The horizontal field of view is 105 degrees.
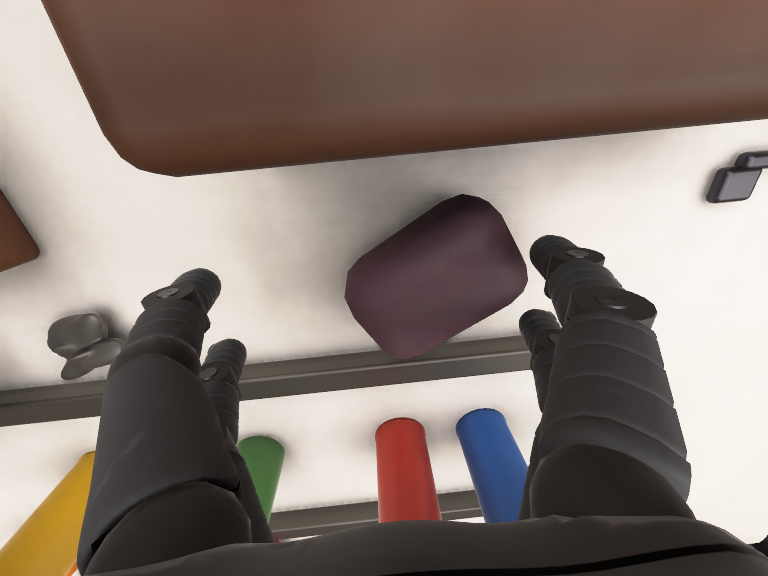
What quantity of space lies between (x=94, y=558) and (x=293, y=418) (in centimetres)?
21.9

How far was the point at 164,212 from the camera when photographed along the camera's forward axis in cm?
16.1

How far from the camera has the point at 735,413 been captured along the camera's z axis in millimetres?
268

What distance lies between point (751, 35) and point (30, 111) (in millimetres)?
251

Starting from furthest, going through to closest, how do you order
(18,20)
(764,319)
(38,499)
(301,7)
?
(38,499)
(764,319)
(18,20)
(301,7)

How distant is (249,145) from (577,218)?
0.184 metres

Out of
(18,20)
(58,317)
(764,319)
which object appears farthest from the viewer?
(764,319)

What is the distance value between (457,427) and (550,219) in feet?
0.589

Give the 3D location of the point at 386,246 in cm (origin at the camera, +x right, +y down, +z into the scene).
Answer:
(0.1, -2.1, 14.8)

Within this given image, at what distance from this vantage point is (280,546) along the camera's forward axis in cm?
3.5

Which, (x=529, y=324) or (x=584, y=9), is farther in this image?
(x=529, y=324)

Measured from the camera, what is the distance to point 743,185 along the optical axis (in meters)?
0.164

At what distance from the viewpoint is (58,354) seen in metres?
0.186

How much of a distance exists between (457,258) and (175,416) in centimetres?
11.0

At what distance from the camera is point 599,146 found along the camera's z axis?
0.519ft

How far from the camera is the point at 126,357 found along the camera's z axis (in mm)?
69

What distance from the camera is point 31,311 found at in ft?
0.599

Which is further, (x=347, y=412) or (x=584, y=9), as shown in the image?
(x=347, y=412)

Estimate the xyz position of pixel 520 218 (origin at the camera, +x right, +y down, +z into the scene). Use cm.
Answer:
(8.0, -4.1, 17.4)

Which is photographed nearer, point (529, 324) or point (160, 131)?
point (160, 131)

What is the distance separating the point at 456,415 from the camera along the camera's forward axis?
24.8cm

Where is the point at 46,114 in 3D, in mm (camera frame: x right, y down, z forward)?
(-158, -81, 138)

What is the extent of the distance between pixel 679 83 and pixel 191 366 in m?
0.127
